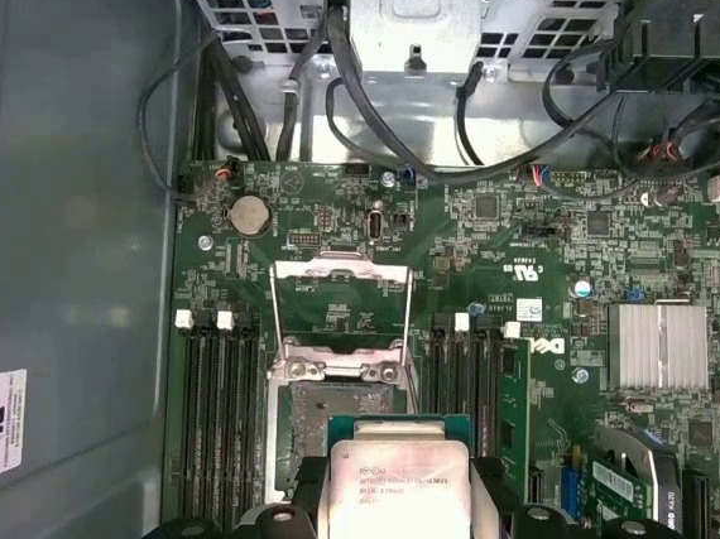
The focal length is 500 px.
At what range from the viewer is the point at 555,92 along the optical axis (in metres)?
0.28

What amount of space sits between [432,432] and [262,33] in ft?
0.70

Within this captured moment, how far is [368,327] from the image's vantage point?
25.7cm

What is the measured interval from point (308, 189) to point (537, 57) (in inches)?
5.63

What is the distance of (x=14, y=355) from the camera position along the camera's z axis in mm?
153

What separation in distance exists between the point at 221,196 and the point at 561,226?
178 millimetres

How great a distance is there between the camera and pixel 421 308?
0.26 m

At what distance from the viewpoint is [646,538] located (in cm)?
9.9

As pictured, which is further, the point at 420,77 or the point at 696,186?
the point at 696,186

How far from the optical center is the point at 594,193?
0.26 metres

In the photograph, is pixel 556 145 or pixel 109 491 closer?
pixel 109 491

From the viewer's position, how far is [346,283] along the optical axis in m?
0.26

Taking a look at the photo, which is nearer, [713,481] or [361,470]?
[361,470]

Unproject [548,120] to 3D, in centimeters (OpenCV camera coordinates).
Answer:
(10.5, -8.3, 27.7)

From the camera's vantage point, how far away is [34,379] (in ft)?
0.53

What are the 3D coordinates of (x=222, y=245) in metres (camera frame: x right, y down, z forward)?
(-0.071, -0.012, 0.263)

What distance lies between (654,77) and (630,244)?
0.09 metres

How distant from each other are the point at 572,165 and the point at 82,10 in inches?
9.32

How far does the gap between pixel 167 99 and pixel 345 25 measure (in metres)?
0.11

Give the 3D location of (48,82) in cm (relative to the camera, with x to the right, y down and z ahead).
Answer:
(-10.2, -6.1, 16.6)

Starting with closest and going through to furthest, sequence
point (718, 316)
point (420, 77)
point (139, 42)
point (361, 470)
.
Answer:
point (361, 470)
point (420, 77)
point (139, 42)
point (718, 316)

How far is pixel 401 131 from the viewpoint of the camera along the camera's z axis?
28.1 centimetres

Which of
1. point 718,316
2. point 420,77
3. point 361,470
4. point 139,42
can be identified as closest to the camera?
point 361,470
